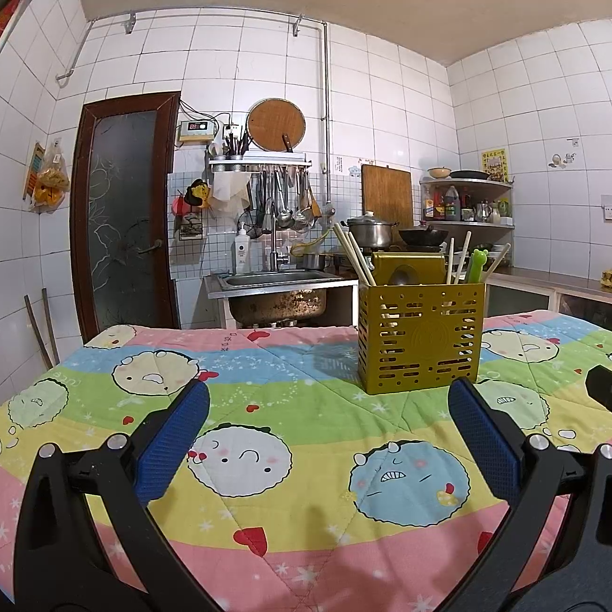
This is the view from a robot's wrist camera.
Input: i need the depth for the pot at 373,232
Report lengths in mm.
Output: It's about 1464 millimeters away.
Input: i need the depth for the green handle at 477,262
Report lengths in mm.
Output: It's about 317 millimeters away.
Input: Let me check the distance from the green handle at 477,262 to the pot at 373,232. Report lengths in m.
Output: Best guess: 1.186 meters.
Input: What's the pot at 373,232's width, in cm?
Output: It measures about 24.5 centimeters.
